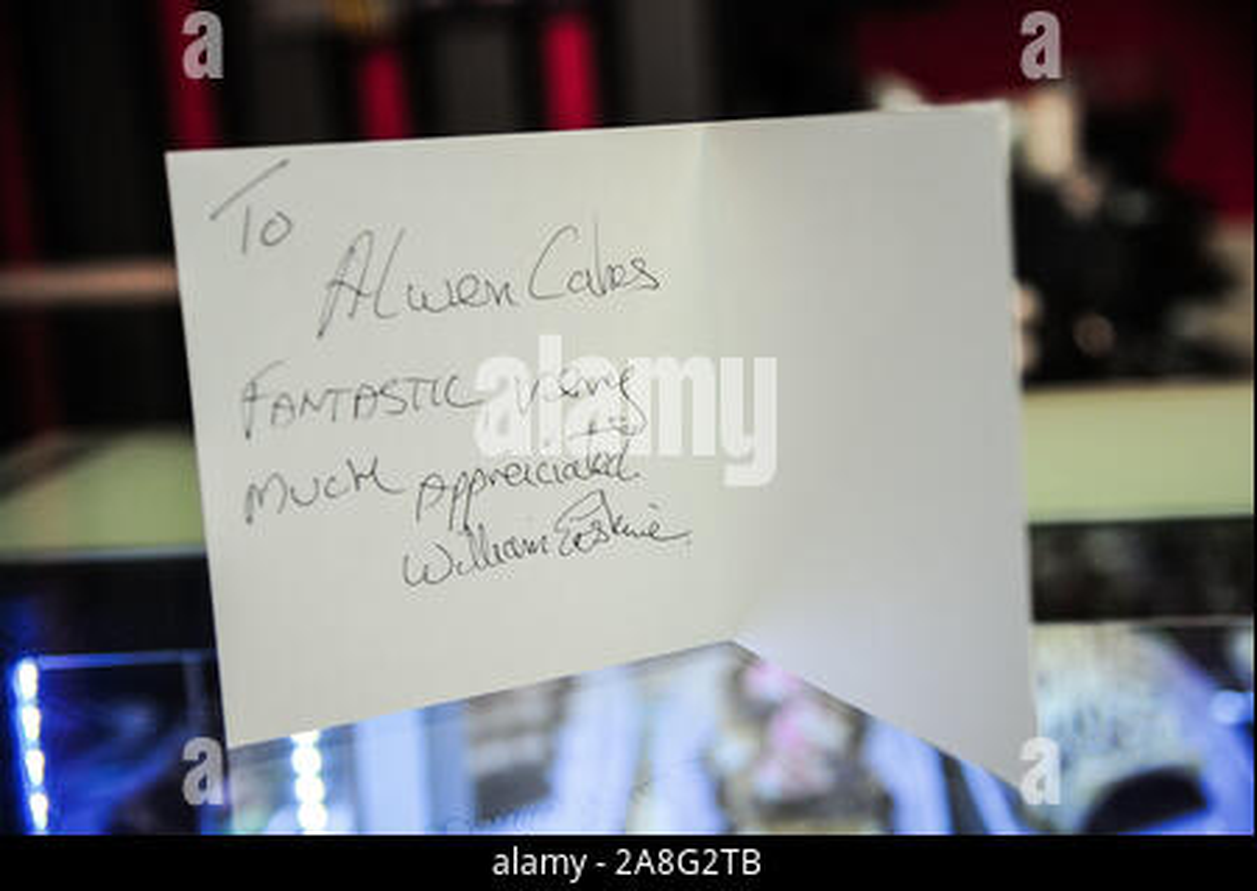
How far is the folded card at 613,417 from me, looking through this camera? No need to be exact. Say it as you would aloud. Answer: Forty centimetres.
